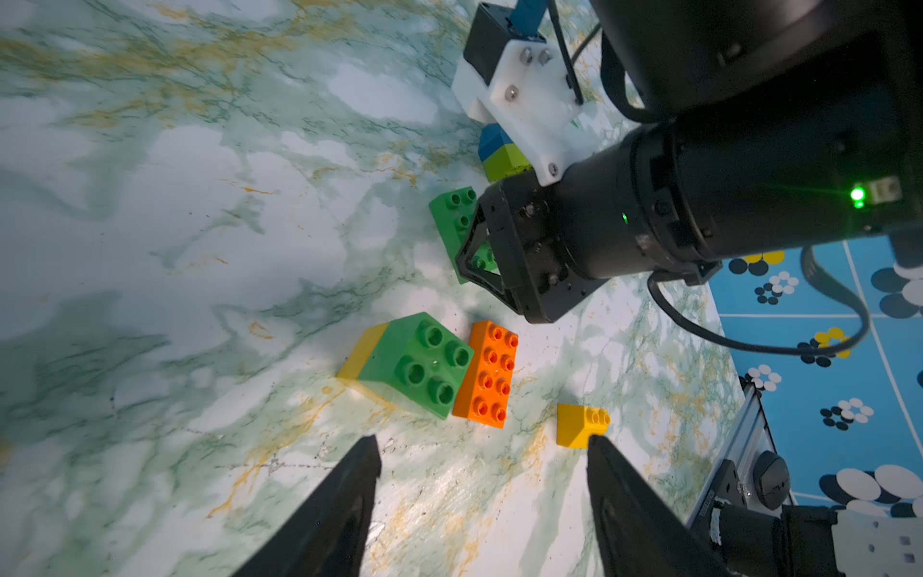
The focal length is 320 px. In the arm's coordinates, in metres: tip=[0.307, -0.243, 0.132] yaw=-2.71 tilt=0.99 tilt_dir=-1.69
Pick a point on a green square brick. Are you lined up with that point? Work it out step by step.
Green square brick: at (418, 361)
Where the gripper would land if it went straight down: (348, 423)
Error right in the image ~ -0.001 m
Error up in the image ~ 0.027 m
Image right, in the arm's axes = (cos(yaw), sin(yaw)) = (cos(-2.71), sin(-2.71)) = (-0.908, -0.418)
Image up, in the arm's axes = (-sin(yaw), cos(yaw)) = (0.418, -0.908)
Move = error right * image right + error up * image up = -0.001 * (-0.908, -0.418) + 0.027 * (0.418, -0.908) = (0.012, -0.024) m
New position = tip + move = (0.307, -0.243) + (0.012, -0.024) = (0.319, -0.267) m
Distance to move = sqrt(0.012**2 + (-0.024)**2) = 0.027 m
Lined up (within 0.02 m)? 0.027 >= 0.02, so no
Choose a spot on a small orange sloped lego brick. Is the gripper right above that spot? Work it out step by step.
Small orange sloped lego brick: at (482, 399)
Where the gripper would land if it went straight down: (348, 423)
Error right in the image ~ 0.078 m
Error up in the image ~ 0.010 m
Image right, in the arm's axes = (cos(yaw), sin(yaw)) = (cos(-2.71), sin(-2.71)) = (-0.908, -0.418)
Image up, in the arm's axes = (-sin(yaw), cos(yaw)) = (0.418, -0.908)
Move = error right * image right + error up * image up = 0.078 * (-0.908, -0.418) + 0.010 * (0.418, -0.908) = (-0.067, -0.042) m
New position = tip + move = (0.307, -0.243) + (-0.067, -0.042) = (0.240, -0.285) m
Distance to move = sqrt((-0.067)**2 + (-0.042)**2) = 0.079 m
Lined up (within 0.02 m)? 0.079 >= 0.02, so no
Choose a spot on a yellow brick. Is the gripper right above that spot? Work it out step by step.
Yellow brick: at (581, 421)
Where the gripper would land if it went straight down: (348, 423)
Error right in the image ~ 0.176 m
Error up in the image ~ -0.007 m
Image right, in the arm's axes = (cos(yaw), sin(yaw)) = (cos(-2.71), sin(-2.71)) = (-0.908, -0.418)
Image up, in the arm's axes = (-sin(yaw), cos(yaw)) = (0.418, -0.908)
Move = error right * image right + error up * image up = 0.176 * (-0.908, -0.418) + (-0.007) * (0.418, -0.908) = (-0.163, -0.067) m
New position = tip + move = (0.307, -0.243) + (-0.163, -0.067) = (0.144, -0.310) m
Distance to move = sqrt((-0.163)**2 + (-0.067)**2) = 0.176 m
Lined up (within 0.02 m)? 0.176 >= 0.02, so no
